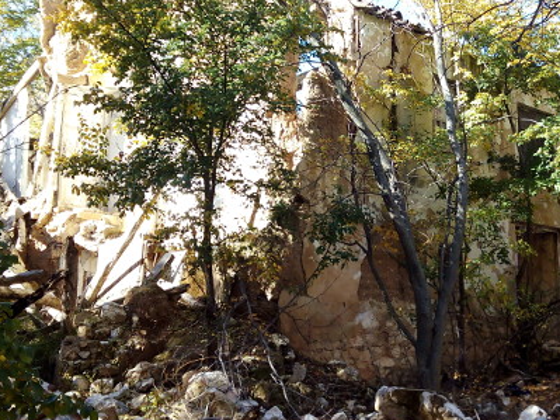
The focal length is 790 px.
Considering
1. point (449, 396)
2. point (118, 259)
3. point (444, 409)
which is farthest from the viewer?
point (118, 259)

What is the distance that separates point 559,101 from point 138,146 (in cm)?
559

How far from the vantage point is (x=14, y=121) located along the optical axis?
16951 millimetres

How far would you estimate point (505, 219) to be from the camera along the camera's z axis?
10.7 metres

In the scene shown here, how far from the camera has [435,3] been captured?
29.2 feet

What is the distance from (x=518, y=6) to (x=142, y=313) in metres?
5.13

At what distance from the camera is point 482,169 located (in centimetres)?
1074

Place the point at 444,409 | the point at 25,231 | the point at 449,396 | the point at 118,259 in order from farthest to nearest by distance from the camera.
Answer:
the point at 25,231 > the point at 118,259 > the point at 449,396 > the point at 444,409

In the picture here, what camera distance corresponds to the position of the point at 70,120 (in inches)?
532

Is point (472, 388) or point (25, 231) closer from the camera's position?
point (472, 388)

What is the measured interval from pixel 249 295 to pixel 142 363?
4.41 feet

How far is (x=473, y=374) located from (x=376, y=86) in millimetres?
3895

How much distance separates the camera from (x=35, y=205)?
1280 cm

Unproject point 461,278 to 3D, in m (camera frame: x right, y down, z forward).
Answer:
(2.25, 0.86, 9.68)

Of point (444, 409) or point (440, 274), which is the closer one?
point (444, 409)

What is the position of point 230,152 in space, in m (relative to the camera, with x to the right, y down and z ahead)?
(-0.55, -0.66, 9.20)

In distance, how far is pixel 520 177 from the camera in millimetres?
10367

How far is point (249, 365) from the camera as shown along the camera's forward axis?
823 cm

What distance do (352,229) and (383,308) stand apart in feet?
5.02

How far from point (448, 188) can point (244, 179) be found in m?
2.46

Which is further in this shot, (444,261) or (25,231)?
(25,231)

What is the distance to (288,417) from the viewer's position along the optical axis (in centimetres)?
753

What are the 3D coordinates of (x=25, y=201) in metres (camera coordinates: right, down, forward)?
(-4.03, -0.16, 13.42)
